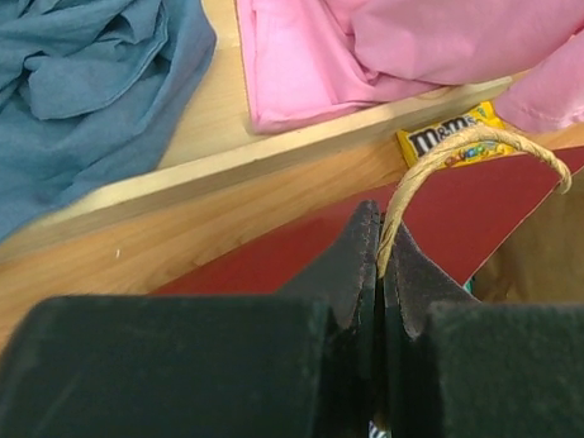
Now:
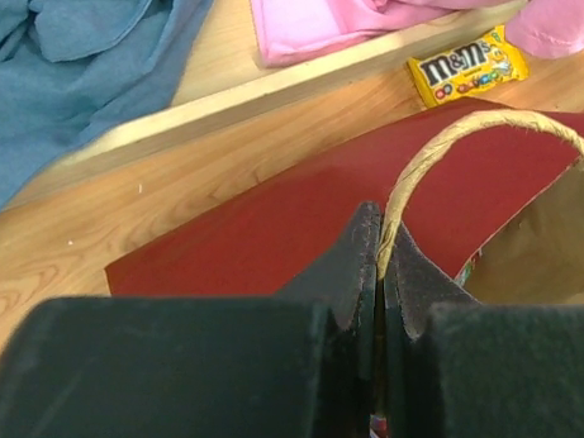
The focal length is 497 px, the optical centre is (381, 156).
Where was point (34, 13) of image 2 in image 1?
[29, 71]
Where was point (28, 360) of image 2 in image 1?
on the gripper
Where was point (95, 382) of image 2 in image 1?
on the gripper
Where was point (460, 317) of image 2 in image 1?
on the gripper
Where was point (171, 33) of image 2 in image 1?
[165, 96]
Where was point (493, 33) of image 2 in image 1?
[479, 109]
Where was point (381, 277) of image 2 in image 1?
on the gripper
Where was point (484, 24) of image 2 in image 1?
[470, 100]
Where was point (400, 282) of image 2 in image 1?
on the gripper
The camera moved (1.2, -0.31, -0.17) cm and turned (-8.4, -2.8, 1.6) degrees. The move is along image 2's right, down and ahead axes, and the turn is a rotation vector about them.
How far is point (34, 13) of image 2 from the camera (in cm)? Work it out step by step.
Match in image 1: (29, 71)
Lens distortion: too large to triangulate
Estimated depth ≈ 36.2 cm
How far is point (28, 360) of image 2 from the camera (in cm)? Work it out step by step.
Match in image 1: it moves with the camera, so can't triangulate
Estimated depth ≈ 3.2 cm
